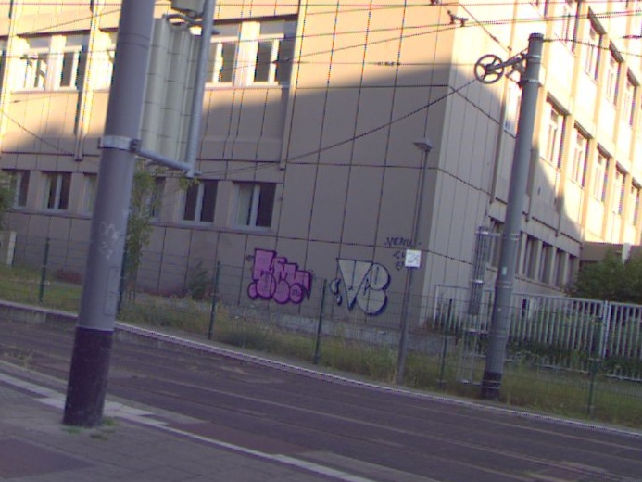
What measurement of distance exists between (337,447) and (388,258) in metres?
19.0

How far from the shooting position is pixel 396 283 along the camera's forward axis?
27638mm

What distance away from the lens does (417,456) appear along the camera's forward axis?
9.39 meters

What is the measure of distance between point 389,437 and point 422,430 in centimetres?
128

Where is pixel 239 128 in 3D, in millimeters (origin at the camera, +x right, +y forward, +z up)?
(-2763, 30720, 3632)

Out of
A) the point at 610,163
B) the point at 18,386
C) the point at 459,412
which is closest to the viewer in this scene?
the point at 18,386

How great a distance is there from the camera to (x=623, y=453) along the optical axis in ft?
40.9

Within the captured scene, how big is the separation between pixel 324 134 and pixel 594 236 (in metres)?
21.6

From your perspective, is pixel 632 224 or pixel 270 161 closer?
pixel 270 161

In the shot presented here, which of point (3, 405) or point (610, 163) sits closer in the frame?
point (3, 405)

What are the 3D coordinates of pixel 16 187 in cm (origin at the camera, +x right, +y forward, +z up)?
(-1136, 3291, 195)

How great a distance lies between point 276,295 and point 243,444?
69.3ft

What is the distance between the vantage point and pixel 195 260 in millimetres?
30809

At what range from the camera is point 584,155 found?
4480 cm

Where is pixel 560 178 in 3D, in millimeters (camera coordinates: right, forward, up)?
(9533, 40450, 2440)

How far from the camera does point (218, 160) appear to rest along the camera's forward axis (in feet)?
101

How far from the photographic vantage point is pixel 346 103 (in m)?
29.0

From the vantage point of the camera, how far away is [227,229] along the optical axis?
30.4 m

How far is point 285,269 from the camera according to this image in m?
29.3

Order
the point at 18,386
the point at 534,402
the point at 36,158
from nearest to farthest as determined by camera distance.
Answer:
the point at 18,386, the point at 534,402, the point at 36,158

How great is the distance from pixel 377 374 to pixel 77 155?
18.9 m

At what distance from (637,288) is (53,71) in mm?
22728

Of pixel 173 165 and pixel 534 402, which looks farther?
pixel 534 402
